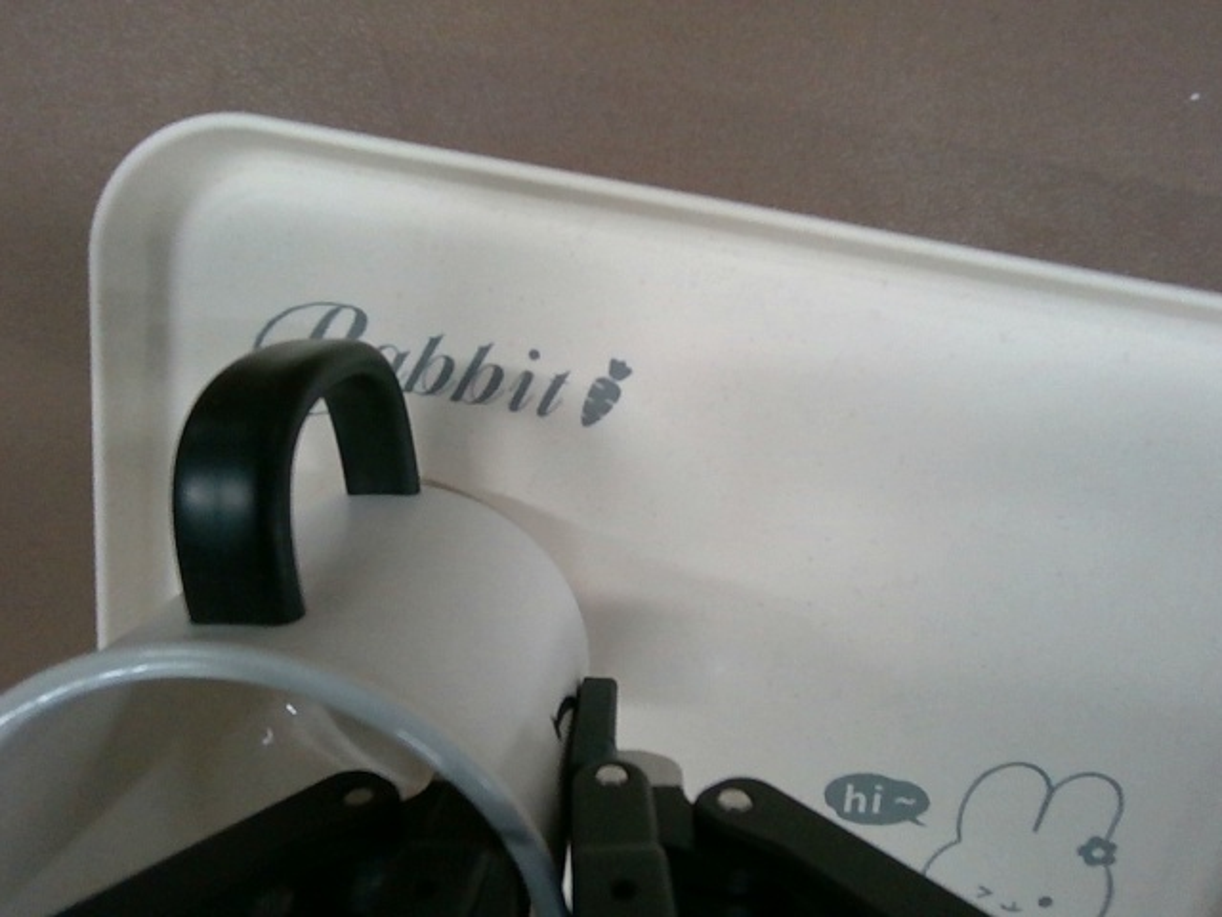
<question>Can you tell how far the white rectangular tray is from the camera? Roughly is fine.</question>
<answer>173 millimetres</answer>
